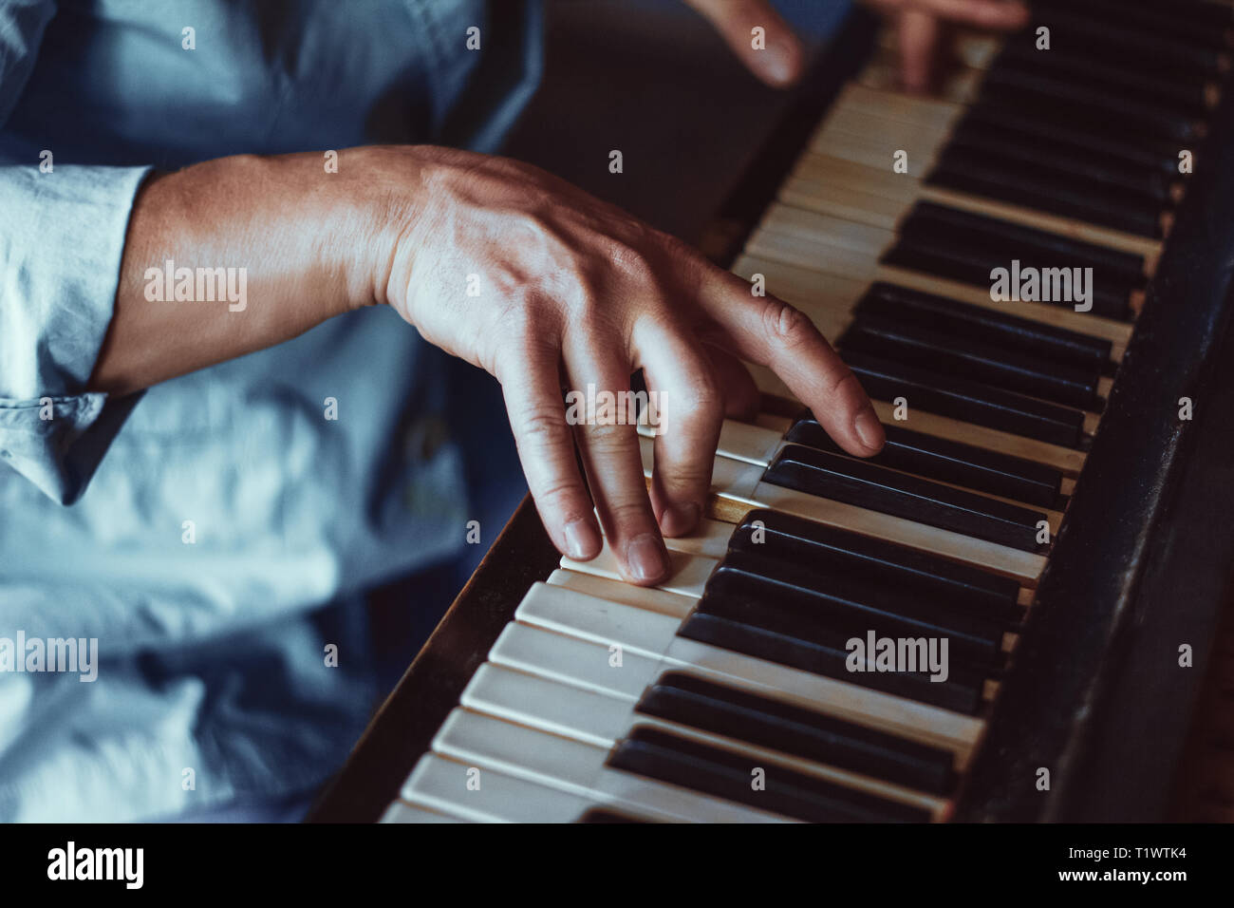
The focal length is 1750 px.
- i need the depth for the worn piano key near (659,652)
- 0.511m
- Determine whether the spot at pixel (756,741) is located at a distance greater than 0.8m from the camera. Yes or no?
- no
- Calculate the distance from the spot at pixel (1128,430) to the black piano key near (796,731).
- 0.169m
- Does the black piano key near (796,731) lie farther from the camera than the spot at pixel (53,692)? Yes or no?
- no
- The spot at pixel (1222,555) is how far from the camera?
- 0.519m
